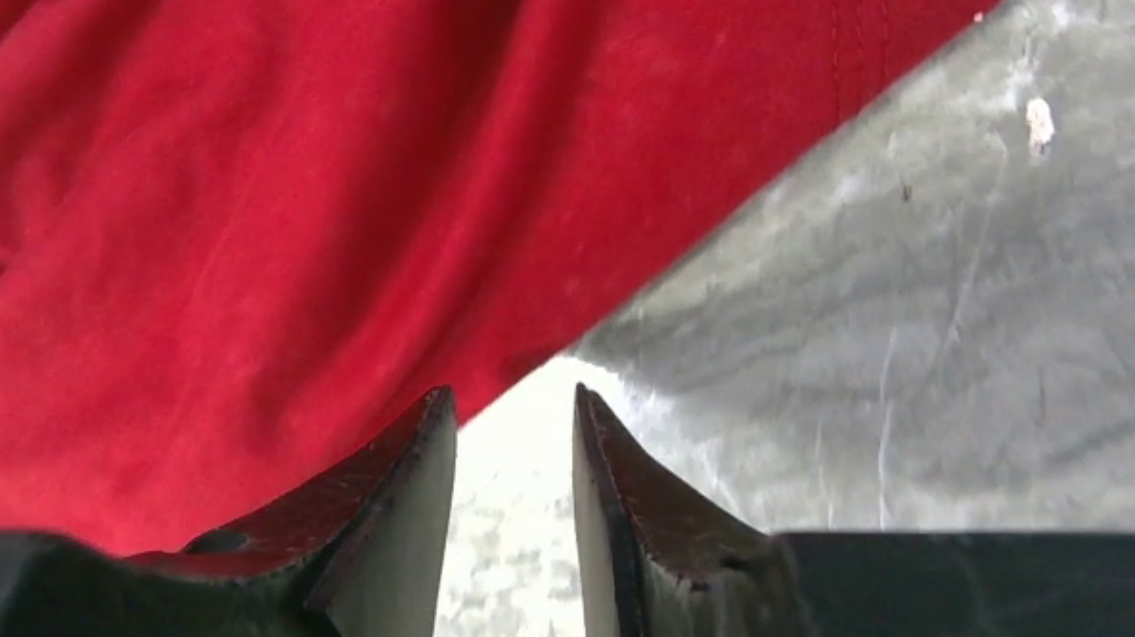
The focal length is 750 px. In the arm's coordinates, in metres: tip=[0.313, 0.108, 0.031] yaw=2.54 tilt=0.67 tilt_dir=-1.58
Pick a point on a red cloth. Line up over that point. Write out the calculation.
Red cloth: pixel (289, 146)
Going straight down, the gripper lands at: (551, 372)
Offset right in the image ≈ -0.055 m
Offset up in the image ≈ 0.048 m
Image right, in the arm's axes = (cos(yaw), sin(yaw)) = (cos(2.54), sin(2.54)) = (-0.824, 0.566)
Image up, in the arm's axes = (-sin(yaw), cos(yaw)) = (-0.566, -0.824)
Move = offset right × image right + offset up × image up = -0.055 × (-0.824, 0.566) + 0.048 × (-0.566, -0.824) = (0.018, -0.071) m
Target = tip + move = (0.313, 0.108) + (0.018, -0.071) = (0.331, 0.037) m
Distance to move = √(0.018² + (-0.071)²) = 0.073 m
Already lined up (within 0.02 m)? 0.073 ≥ 0.02, so no
